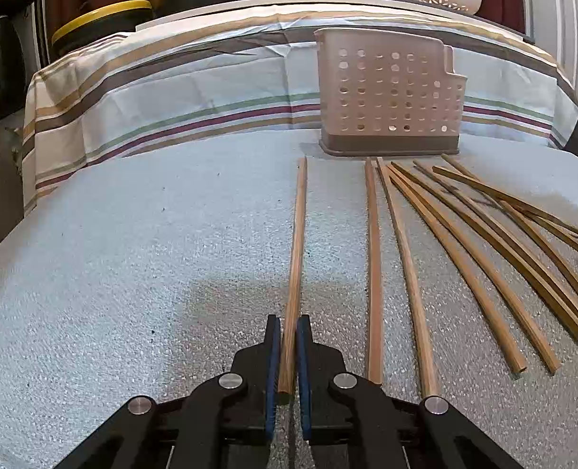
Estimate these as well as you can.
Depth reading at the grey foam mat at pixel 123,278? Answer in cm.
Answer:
16.6 cm.
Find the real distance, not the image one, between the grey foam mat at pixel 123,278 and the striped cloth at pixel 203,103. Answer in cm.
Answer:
39.9 cm.
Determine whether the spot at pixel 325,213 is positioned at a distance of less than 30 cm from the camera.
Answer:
Yep.
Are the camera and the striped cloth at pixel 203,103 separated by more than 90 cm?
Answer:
Nope.
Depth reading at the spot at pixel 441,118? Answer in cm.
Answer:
29.7 cm.
